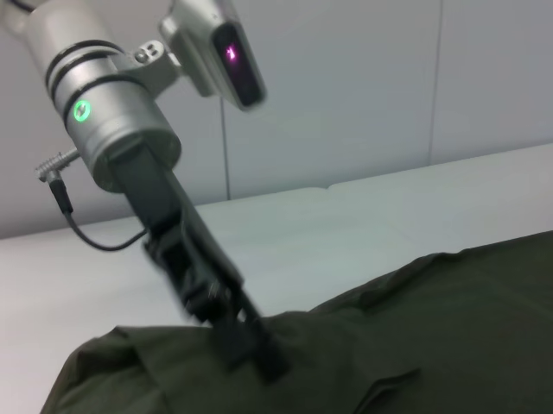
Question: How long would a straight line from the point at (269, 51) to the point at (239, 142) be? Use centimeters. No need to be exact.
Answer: About 15 centimetres.

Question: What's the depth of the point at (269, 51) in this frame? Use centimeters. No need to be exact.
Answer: About 80 centimetres.

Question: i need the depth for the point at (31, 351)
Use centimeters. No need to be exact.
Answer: About 47 centimetres.

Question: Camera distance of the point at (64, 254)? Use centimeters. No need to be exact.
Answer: About 67 centimetres.

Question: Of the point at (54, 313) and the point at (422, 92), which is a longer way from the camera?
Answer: The point at (422, 92).

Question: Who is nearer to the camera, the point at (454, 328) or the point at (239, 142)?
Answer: The point at (454, 328).

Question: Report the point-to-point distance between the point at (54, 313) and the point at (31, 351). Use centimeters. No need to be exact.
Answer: About 6 centimetres.

